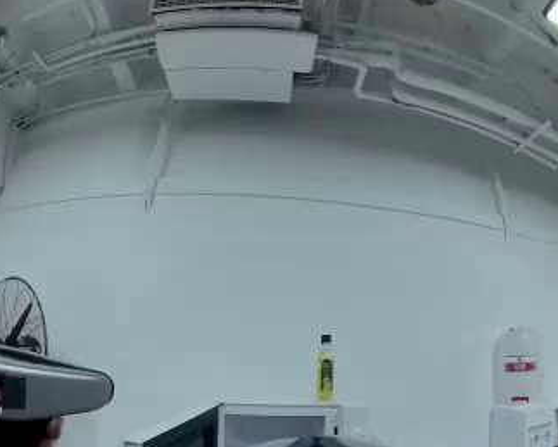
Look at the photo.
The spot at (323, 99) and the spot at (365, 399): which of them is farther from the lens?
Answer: spot at (323, 99)
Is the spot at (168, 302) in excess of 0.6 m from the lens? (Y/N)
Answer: Y
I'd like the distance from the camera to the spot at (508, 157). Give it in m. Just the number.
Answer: 2.06
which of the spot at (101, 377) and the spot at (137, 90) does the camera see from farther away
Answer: spot at (137, 90)
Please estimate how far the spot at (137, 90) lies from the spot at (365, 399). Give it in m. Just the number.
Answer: 2.71
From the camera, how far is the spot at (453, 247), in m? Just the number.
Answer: 1.54
